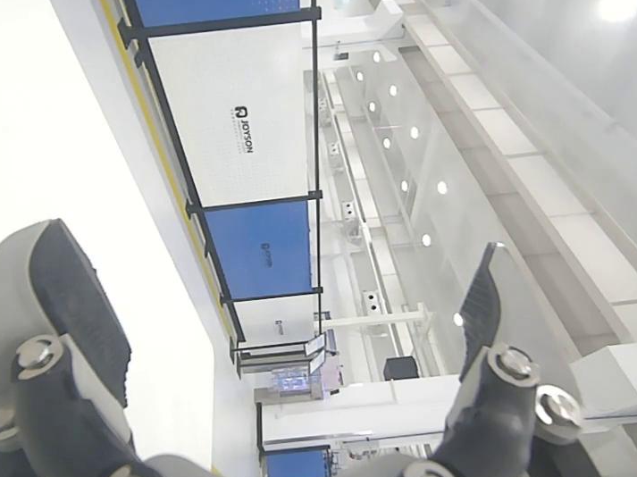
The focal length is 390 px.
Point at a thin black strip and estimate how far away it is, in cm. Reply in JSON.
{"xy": [301, 15], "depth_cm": 174.9}
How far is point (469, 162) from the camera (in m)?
4.514
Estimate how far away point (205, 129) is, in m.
1.977
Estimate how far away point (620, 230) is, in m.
3.432
